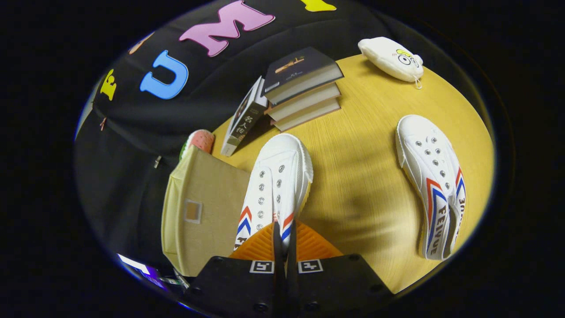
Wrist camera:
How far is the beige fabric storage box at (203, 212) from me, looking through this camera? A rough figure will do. 19 cm
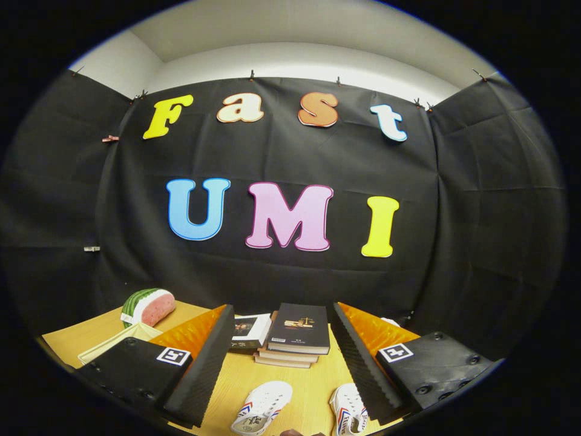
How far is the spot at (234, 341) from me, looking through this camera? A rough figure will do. 43 cm
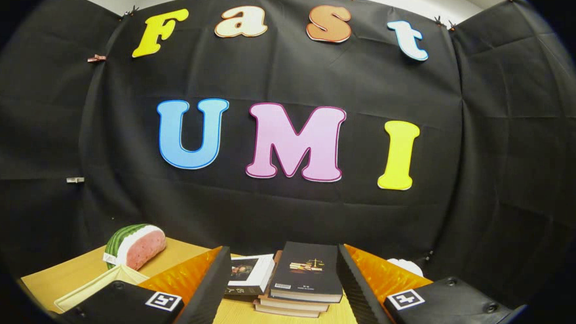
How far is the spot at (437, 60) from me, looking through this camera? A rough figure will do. 76 cm
